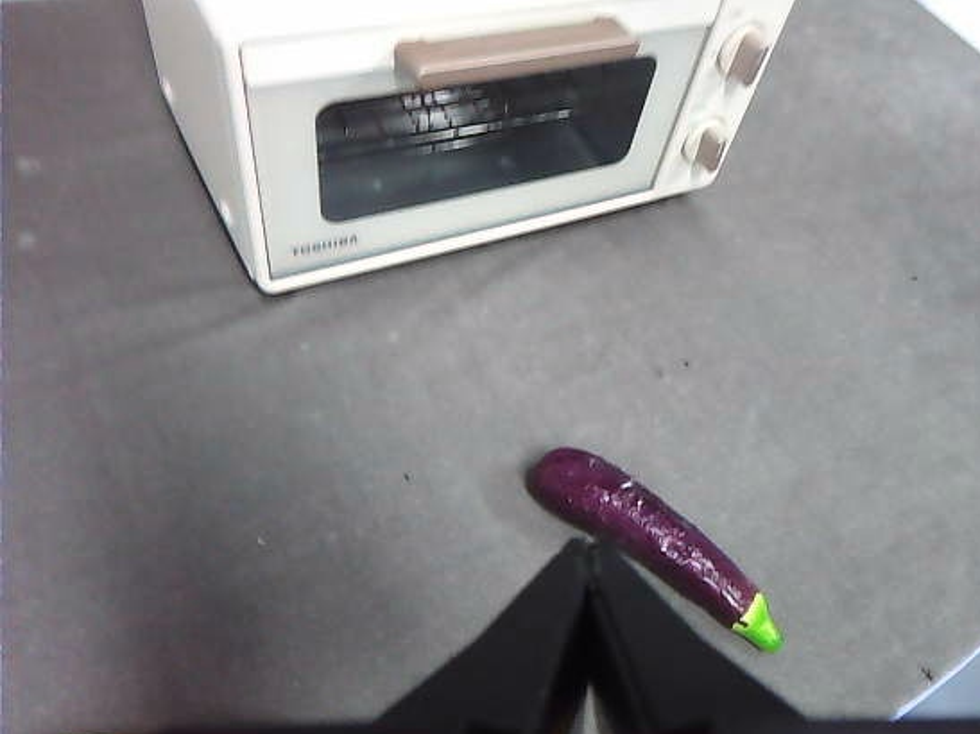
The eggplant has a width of 0.03 m.
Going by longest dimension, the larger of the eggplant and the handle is the eggplant.
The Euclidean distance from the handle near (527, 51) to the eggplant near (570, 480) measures 0.23 m.
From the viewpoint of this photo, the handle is 0.42 m away.
